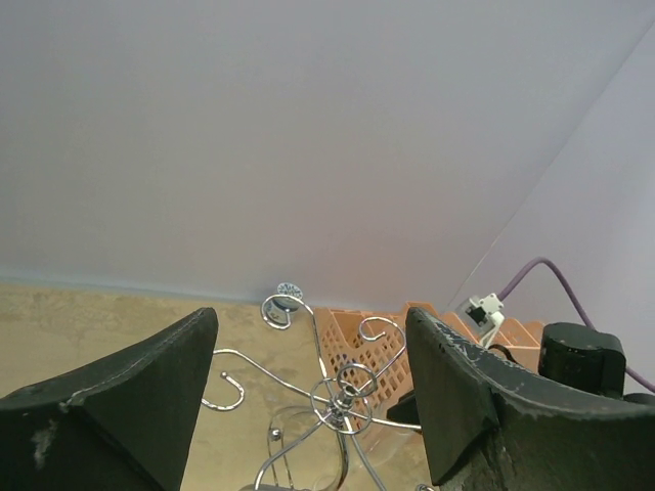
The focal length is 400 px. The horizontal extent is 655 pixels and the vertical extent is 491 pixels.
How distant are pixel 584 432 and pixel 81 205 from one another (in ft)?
2.570

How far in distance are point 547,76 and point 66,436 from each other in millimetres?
990

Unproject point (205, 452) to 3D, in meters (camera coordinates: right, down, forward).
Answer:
(-0.187, 0.299, 0.580)

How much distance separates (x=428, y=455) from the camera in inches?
4.46

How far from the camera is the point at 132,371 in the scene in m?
0.085

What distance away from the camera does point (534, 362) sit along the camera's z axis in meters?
0.700

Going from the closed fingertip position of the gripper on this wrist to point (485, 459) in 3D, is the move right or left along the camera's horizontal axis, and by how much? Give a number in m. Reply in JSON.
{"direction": "right", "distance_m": 0.037}

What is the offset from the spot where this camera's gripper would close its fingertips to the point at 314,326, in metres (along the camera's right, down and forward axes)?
(-0.031, 0.146, 0.729)

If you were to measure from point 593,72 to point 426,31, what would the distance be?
1.442ft

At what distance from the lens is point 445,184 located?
915 mm

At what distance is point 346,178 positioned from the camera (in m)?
0.818

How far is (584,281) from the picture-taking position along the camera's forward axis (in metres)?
0.868

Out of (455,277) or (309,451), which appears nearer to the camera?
(309,451)

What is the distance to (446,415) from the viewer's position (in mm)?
97

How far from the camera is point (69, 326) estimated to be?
2.148ft

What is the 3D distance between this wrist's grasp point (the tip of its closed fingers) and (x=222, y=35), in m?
0.588

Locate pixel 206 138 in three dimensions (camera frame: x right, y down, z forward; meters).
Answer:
(-0.216, -0.189, 0.678)

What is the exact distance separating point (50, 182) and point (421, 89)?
0.665 metres

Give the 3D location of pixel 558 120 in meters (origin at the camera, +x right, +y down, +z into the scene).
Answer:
(0.520, -0.297, 0.908)

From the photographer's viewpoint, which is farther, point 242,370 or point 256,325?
point 256,325

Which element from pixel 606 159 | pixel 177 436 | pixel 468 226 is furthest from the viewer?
pixel 468 226

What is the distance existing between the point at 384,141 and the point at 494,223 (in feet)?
1.441

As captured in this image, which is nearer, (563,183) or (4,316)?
(4,316)

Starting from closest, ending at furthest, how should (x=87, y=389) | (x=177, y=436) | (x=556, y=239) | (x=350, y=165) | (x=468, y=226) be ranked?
(x=87, y=389), (x=177, y=436), (x=350, y=165), (x=556, y=239), (x=468, y=226)

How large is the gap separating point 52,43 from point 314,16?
37.2 centimetres

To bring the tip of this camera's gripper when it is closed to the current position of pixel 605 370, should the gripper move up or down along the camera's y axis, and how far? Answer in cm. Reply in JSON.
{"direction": "down", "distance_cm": 8.6}

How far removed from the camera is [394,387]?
0.642 meters
